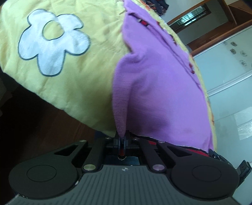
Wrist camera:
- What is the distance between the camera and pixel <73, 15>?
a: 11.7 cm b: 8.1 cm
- a
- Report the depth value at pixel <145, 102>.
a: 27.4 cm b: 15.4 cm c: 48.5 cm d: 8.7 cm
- b
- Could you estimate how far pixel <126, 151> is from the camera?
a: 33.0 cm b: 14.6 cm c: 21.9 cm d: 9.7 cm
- d
